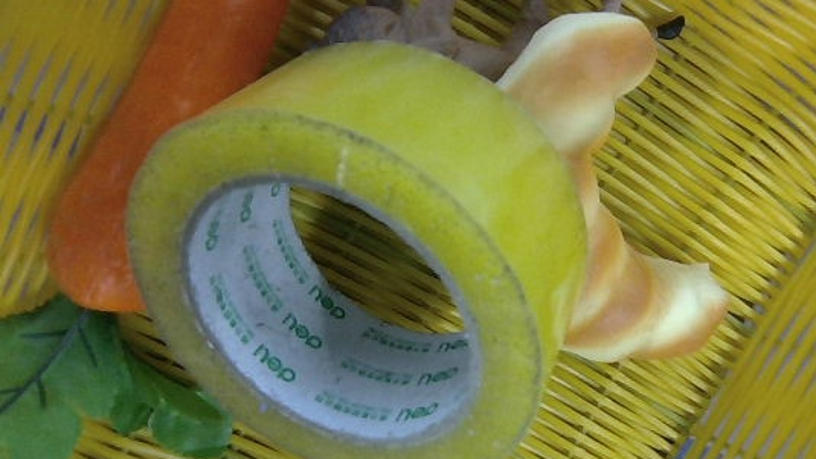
> For a two-finger grasp, how wide is the yellow tape roll at (385, 127) (cm)?
Looks like 10.5 cm.
> Which is closer to the camera if you compare the yellow tape roll at (385, 127) and the carrot at (211, 43)?
That would be the yellow tape roll.
